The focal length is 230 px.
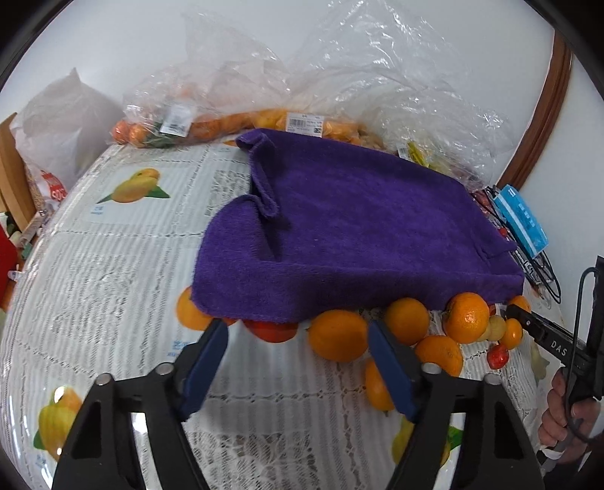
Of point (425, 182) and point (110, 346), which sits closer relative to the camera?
point (110, 346)

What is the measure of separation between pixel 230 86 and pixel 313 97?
0.398ft

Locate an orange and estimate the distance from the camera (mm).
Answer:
(338, 336), 124 mm

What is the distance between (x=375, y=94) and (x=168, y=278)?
0.339m

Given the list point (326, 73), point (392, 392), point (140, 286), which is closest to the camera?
point (392, 392)

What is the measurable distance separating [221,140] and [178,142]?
61 millimetres

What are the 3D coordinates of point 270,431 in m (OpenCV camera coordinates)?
(-0.015, 0.094, 0.102)

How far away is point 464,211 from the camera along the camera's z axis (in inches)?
11.25

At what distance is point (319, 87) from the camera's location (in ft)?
0.787

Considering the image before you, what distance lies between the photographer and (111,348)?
10.5 cm

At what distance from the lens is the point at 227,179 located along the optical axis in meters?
0.225

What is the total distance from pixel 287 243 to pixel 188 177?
0.137 meters

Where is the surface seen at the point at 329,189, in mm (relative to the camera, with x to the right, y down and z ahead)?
(35, -79, 245)

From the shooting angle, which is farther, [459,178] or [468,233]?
[459,178]

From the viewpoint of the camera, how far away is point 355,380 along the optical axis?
13.1cm

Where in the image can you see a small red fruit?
(497, 355)

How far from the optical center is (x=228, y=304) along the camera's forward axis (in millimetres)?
136

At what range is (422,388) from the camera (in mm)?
64

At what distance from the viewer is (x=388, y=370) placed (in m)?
0.082

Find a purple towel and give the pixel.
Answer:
(359, 226)
